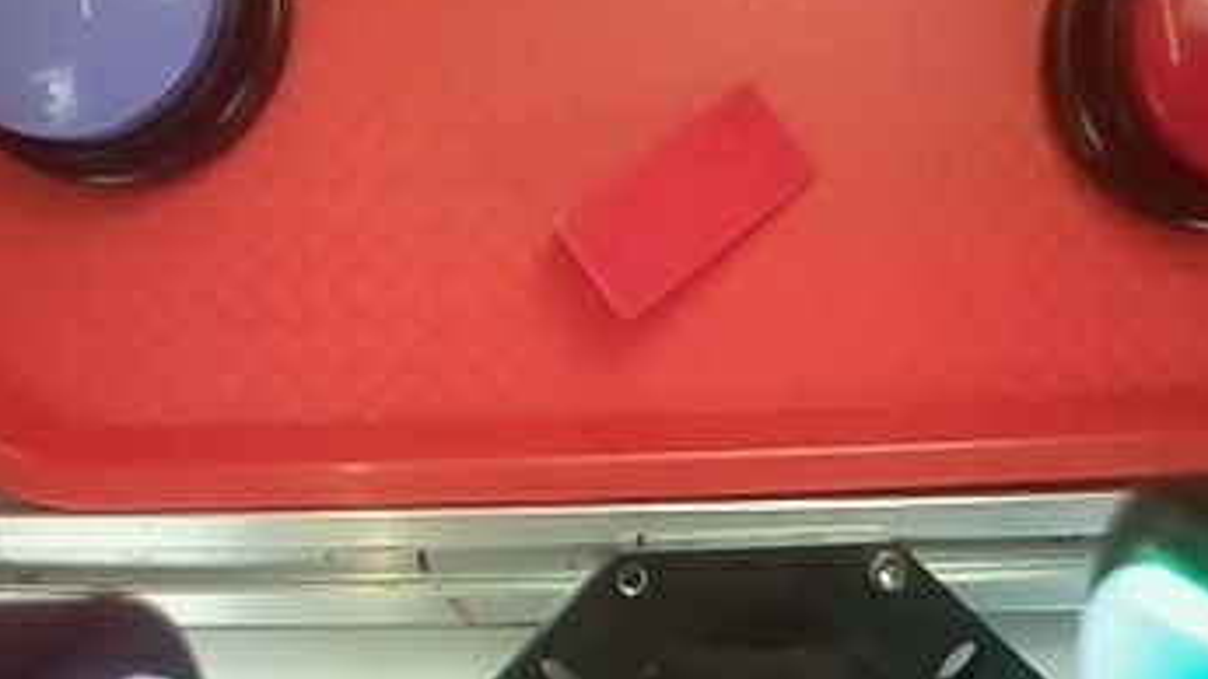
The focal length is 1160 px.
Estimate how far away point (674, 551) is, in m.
0.280
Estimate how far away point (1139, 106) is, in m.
0.265
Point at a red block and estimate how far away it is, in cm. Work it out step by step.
Location: (684, 201)
Opposite edges: (587, 279), (787, 124)
Size in the image = √((787 - 587)² + (279 - 124)²) = 253 px
True size ≈ 6.2 cm
Depth = focal length × true size / size in the image = 1160 × 6.2 / 253 = 28.4 cm
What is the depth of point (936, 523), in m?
0.284
